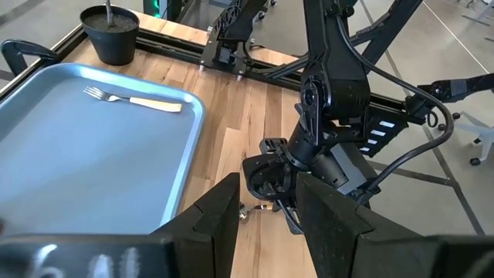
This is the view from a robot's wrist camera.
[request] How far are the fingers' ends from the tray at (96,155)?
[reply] That's about 44.9 cm.
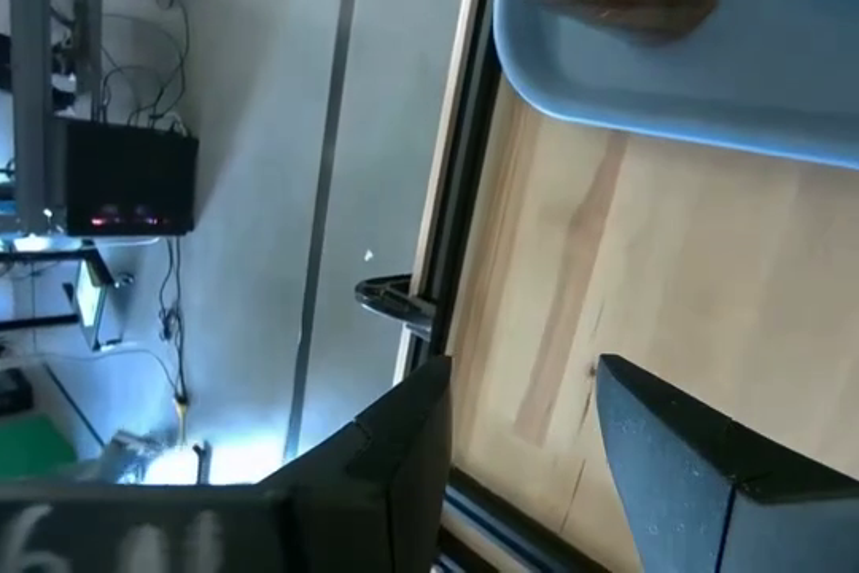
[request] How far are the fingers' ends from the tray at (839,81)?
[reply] That's about 21.4 cm.
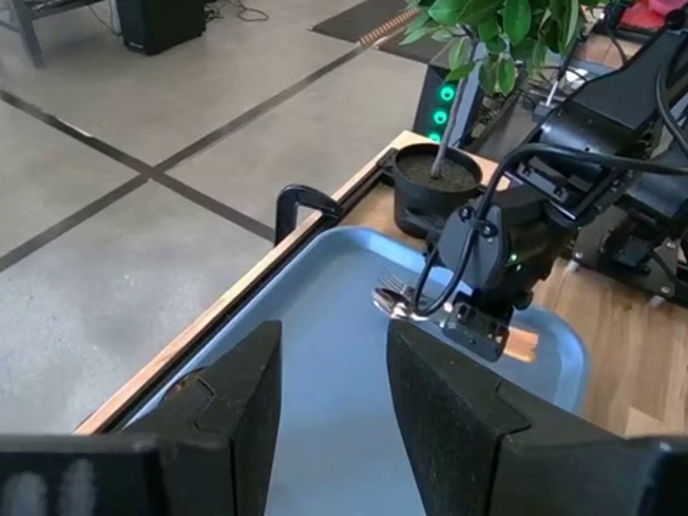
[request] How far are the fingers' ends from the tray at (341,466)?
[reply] That's about 37.1 cm.
